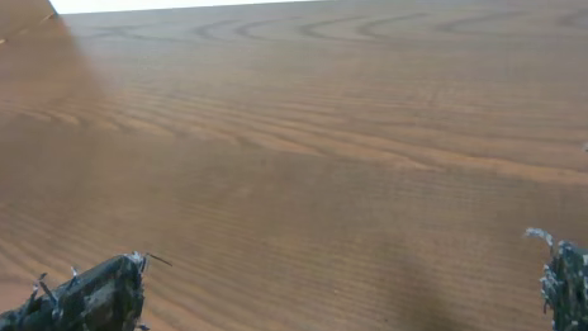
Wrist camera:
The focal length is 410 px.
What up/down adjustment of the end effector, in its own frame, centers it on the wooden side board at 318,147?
down 94 mm
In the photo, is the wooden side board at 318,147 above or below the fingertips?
above
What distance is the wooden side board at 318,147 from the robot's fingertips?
290 mm
